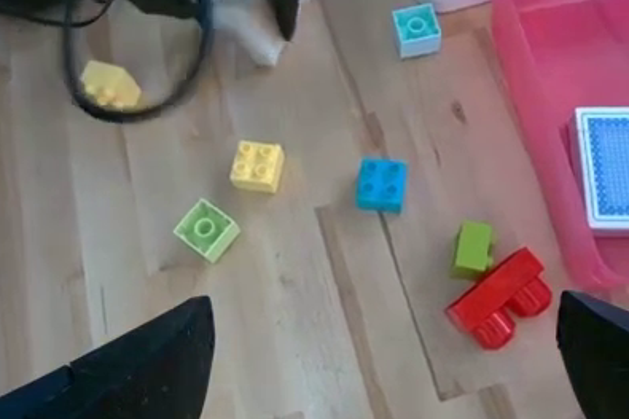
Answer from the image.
Operator: Would the fingertips end up short of the teal-topped block seen at (418, 26) if the gripper moved forward exactly 80 centimeters?
1: Yes
2: No
Robot: 2
Operator: Is the blue four-stud block seen at (381, 172) at most 2 centimeters off-axis relative to the gripper?
1: Yes
2: No
Robot: 2
Operator: Going by the photo, to move the teal-topped block seen at (418, 26) to where the small olive-green block seen at (204, 230) is, would you go right or left?
1: left
2: right
Robot: 1
